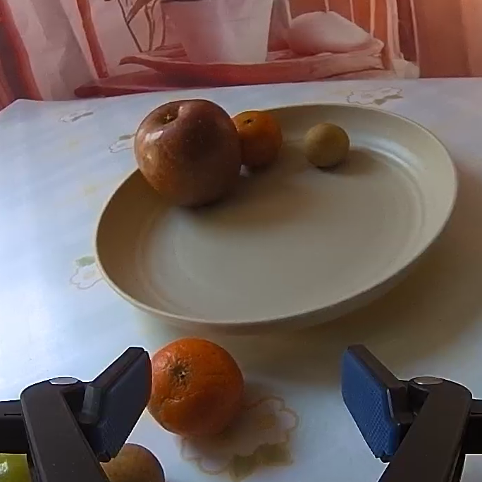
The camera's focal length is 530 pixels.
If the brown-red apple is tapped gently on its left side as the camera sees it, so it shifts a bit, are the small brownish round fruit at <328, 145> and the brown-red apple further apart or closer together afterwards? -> Closer together
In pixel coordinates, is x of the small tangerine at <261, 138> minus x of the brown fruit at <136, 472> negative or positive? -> Positive
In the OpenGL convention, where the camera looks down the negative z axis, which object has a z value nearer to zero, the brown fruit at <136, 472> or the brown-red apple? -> The brown fruit
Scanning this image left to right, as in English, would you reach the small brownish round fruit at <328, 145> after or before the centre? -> After
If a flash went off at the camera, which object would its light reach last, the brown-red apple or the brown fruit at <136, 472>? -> The brown-red apple
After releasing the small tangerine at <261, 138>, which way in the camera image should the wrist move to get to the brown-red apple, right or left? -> Left
